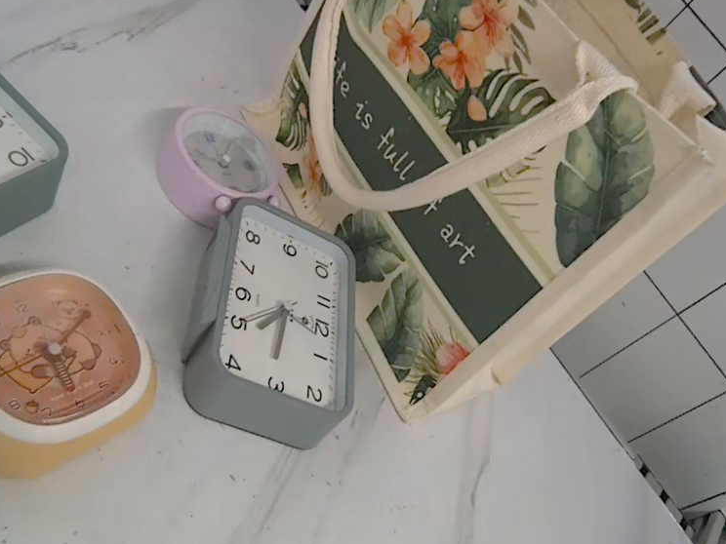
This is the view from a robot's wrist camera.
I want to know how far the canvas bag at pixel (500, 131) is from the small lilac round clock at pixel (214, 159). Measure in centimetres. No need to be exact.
roughly 20cm
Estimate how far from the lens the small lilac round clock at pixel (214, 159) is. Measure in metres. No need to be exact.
roughly 0.46m
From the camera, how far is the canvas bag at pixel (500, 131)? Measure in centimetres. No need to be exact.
roughly 39cm
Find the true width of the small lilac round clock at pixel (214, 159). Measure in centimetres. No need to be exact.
roughly 8cm
